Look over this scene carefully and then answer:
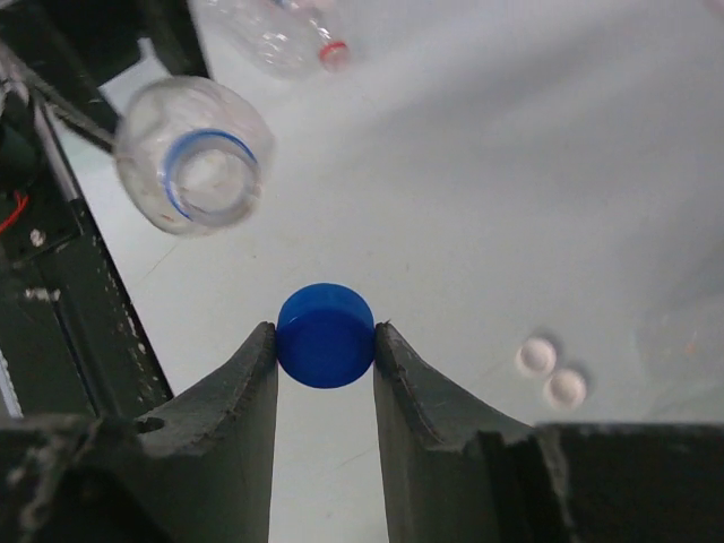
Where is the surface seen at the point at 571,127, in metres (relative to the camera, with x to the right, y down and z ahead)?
(0.216, -0.149, 0.516)

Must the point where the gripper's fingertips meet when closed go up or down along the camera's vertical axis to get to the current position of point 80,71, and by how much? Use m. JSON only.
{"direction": "up", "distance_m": 0.104}

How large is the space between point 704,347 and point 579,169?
197 millimetres

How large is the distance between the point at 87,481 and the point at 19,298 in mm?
498

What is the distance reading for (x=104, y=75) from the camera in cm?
24.8

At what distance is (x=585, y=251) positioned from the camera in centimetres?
47.3

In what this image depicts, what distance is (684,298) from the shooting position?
1.517 feet

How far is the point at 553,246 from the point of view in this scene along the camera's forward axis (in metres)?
0.475

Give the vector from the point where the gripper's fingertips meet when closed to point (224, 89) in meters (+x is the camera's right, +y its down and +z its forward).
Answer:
(-0.044, -0.091, 0.042)

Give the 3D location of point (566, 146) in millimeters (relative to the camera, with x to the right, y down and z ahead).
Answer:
(207, -127, 509)

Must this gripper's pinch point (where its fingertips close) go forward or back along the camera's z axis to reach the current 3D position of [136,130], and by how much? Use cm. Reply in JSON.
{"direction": "forward", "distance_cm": 3.0}

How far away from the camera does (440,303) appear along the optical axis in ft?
1.487

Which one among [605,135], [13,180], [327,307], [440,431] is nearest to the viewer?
[440,431]

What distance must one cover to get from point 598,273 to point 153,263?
42.2 cm

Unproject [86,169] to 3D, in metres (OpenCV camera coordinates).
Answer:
(-0.287, -0.107, 0.486)

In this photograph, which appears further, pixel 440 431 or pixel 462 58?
pixel 462 58

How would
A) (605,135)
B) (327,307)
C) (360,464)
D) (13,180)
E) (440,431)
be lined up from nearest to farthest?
(440,431) → (327,307) → (360,464) → (13,180) → (605,135)

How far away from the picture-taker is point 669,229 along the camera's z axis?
48.4cm

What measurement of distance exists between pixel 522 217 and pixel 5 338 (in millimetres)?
502

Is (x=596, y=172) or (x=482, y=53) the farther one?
(x=482, y=53)

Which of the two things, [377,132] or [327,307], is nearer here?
[327,307]

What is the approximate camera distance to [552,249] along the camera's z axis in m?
0.474

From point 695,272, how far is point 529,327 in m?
0.168

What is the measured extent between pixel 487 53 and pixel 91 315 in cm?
49.2

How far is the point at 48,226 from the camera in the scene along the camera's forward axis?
456 millimetres

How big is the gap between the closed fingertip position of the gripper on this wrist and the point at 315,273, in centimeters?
31.2

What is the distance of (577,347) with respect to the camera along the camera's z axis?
445 millimetres
